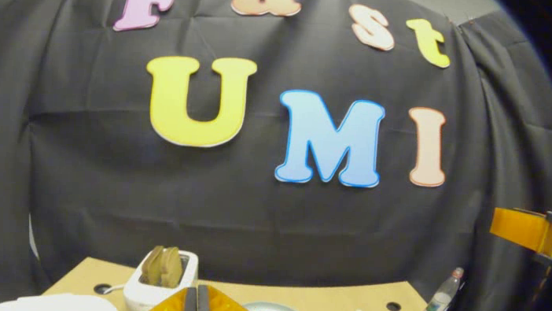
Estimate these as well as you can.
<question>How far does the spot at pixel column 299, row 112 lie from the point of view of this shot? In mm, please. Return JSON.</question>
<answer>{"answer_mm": 800}</answer>
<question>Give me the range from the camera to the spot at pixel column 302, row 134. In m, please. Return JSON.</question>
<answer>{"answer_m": 0.806}</answer>
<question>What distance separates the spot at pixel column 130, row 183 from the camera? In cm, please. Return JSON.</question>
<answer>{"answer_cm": 72.7}</answer>
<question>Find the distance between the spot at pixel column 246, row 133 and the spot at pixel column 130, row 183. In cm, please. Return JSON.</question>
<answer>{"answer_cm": 43.4}</answer>
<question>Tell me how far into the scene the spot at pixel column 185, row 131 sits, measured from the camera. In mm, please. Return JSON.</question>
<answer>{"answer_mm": 757}</answer>
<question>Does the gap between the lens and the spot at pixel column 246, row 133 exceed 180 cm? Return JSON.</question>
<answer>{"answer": false}</answer>
